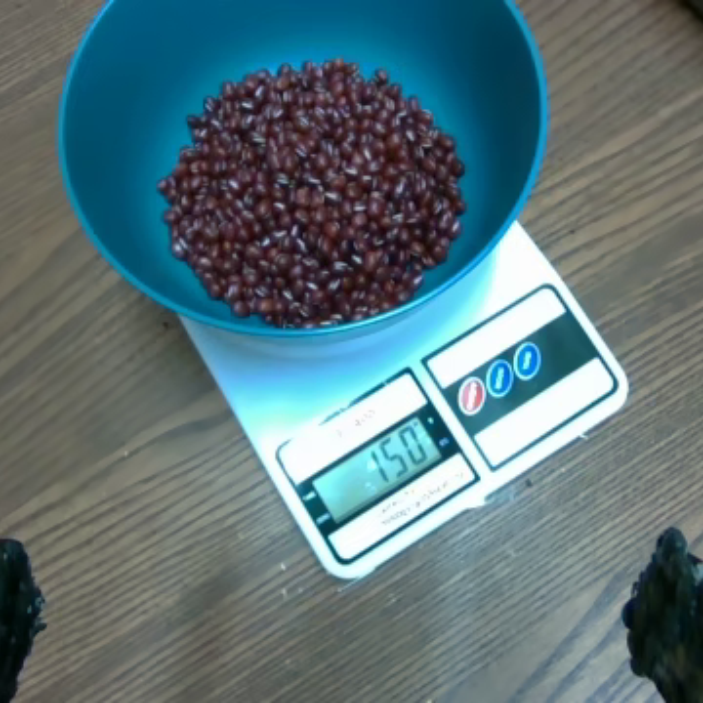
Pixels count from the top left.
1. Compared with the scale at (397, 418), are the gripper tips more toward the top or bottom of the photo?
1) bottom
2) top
1
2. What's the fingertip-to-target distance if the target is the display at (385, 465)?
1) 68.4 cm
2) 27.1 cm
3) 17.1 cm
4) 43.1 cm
3
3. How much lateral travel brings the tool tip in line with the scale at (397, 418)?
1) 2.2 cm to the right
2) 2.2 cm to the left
1
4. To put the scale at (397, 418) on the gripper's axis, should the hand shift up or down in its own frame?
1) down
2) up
1
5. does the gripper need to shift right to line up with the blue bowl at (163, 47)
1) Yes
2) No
2
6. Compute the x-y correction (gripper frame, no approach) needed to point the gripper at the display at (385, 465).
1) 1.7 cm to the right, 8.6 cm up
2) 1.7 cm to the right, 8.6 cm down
2
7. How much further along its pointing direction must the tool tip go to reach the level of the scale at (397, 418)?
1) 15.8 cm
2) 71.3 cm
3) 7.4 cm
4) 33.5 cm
1
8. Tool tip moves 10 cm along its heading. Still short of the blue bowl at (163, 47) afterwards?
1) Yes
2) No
1
